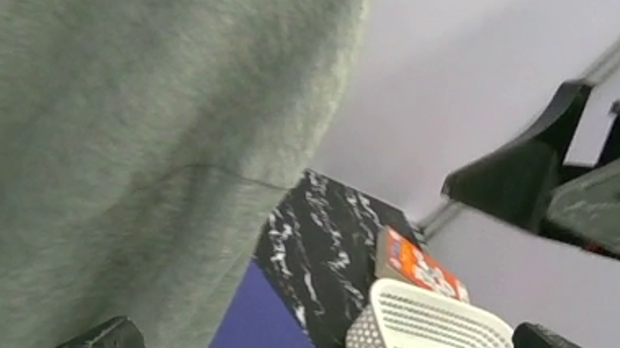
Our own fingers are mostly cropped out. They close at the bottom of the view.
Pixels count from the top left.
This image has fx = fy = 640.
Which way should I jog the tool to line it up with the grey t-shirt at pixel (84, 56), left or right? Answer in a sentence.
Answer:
With the gripper as reference, the grey t-shirt at pixel (84, 56) sits to the left.
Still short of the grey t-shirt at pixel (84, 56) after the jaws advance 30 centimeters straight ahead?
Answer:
no
